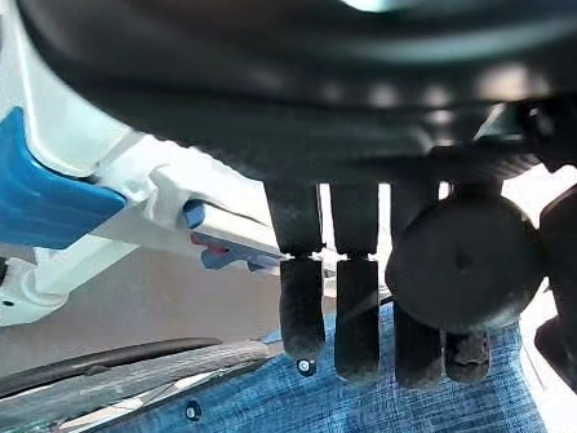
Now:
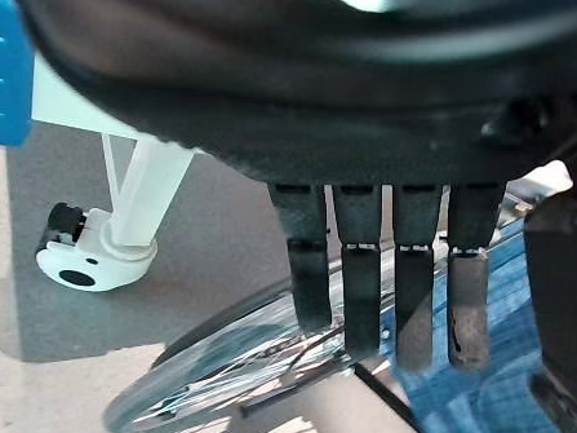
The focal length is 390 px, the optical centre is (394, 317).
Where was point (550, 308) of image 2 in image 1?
on the gripper
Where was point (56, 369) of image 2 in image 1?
out of view
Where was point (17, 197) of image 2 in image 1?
out of view
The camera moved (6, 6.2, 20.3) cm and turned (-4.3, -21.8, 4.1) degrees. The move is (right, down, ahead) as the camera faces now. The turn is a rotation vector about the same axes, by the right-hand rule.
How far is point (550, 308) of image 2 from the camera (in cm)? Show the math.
Same point in image 1: it moves with the camera, so can't triangulate
Depth ≈ 8.1 cm
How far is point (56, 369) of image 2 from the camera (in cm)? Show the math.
Same point in image 1: out of view, so can't triangulate
Depth ≈ 47.1 cm
